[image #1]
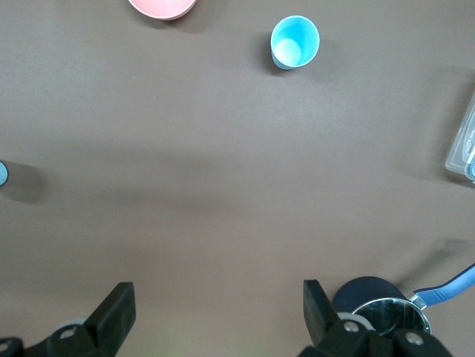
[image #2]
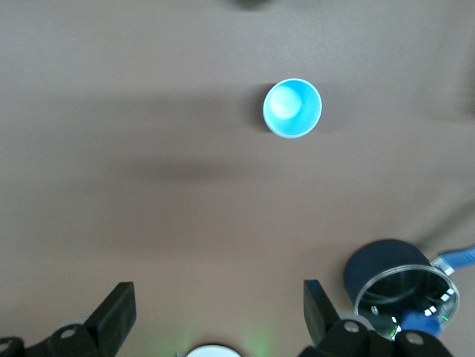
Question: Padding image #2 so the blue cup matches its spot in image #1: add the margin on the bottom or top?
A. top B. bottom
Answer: B

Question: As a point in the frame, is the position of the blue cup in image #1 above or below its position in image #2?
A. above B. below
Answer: A

